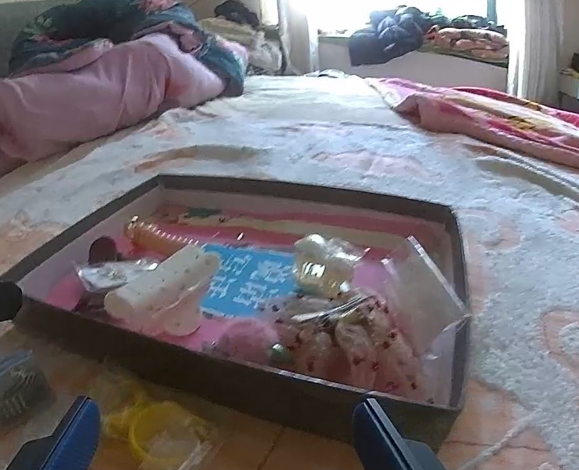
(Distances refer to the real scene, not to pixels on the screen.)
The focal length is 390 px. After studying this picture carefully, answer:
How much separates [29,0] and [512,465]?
2.213m

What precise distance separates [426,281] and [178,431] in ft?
0.537

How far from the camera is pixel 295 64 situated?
2496mm

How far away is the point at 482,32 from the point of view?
230.2cm

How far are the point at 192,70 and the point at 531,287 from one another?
94.5 centimetres

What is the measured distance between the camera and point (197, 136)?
0.699m

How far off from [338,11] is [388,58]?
623 mm

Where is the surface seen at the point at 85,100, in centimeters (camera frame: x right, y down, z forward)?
(-41.7, -30.7, 72.0)

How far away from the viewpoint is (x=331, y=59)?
102.98 inches

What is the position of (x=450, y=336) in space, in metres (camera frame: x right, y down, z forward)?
(0.090, 0.051, 0.195)

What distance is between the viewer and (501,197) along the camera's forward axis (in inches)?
18.08

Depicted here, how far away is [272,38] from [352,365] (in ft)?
8.617

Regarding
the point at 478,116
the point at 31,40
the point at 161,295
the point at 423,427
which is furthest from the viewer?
the point at 31,40

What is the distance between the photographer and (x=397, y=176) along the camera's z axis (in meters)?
0.491

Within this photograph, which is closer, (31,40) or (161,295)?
(161,295)

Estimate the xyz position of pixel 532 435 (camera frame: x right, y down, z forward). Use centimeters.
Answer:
(13.6, 9.6, 15.8)

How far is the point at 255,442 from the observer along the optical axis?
16.1 cm

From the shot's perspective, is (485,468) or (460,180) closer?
(485,468)

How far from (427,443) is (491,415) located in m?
0.057

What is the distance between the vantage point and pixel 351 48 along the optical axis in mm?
2548

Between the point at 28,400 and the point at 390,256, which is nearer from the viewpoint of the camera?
the point at 28,400

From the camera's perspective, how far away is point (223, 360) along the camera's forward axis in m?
0.160

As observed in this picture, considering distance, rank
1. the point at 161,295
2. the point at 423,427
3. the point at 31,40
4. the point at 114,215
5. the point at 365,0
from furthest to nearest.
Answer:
the point at 365,0 → the point at 31,40 → the point at 114,215 → the point at 161,295 → the point at 423,427
